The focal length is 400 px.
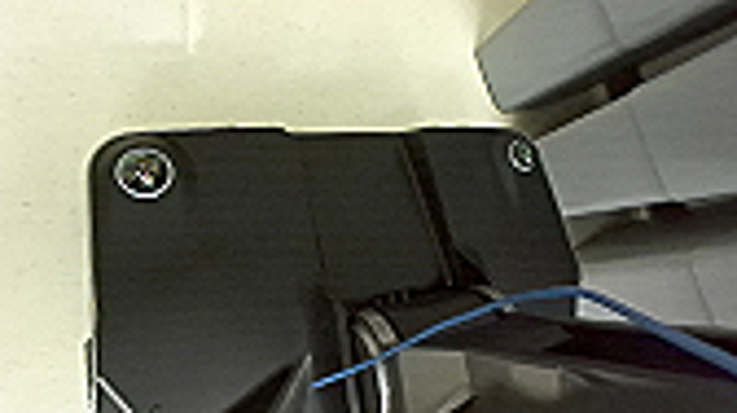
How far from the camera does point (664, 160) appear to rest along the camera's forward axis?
73.2 cm

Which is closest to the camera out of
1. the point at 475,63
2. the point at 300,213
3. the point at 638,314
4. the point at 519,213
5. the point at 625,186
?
the point at 638,314

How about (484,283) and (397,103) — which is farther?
(397,103)

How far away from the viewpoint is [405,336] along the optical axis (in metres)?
0.381

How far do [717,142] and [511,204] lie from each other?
0.388 metres

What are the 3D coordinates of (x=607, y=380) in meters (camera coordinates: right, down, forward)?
(0.127, 0.092, 0.211)

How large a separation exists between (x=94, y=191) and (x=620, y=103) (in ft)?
2.955

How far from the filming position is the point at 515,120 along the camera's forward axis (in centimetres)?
108.1

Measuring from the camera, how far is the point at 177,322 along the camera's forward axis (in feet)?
1.325

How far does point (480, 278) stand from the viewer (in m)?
0.537

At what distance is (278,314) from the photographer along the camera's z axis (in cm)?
42.9

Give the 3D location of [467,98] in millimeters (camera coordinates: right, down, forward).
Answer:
(255, -277, 1029)

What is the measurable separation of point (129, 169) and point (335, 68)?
0.573 m

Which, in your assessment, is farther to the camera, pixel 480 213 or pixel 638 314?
pixel 480 213

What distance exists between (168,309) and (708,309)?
2.826 ft

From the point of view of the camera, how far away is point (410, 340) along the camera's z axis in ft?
1.114

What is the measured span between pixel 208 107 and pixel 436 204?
0.475 meters

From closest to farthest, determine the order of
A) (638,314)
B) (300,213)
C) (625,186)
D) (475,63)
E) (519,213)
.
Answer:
(638,314) → (300,213) → (519,213) → (625,186) → (475,63)

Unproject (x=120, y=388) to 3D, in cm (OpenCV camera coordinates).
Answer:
(-23.2, 17.1, 37.4)

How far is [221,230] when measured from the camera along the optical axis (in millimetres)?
438

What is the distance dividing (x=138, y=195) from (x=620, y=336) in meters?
0.446

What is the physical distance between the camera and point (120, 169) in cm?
41.3

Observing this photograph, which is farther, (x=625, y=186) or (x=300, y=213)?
(x=625, y=186)
